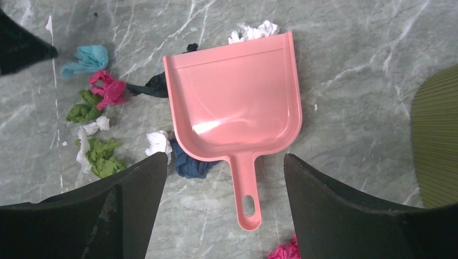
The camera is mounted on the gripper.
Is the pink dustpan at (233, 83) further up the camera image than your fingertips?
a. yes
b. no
a.

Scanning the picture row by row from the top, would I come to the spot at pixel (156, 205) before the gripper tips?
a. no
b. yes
a.

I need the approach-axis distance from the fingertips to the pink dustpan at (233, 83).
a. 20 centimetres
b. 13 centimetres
b.

